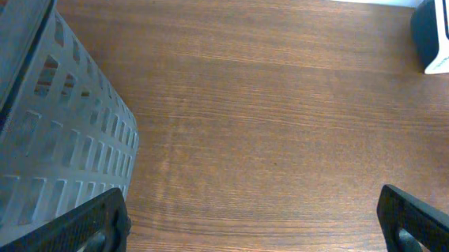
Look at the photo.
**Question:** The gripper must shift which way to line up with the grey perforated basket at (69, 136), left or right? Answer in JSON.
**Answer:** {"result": "left"}

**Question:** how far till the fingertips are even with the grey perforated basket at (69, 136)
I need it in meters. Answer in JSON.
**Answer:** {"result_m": 0.095}

